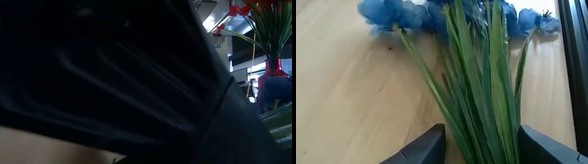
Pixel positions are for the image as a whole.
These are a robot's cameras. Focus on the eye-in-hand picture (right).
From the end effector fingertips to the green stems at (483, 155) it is 15 millimetres.
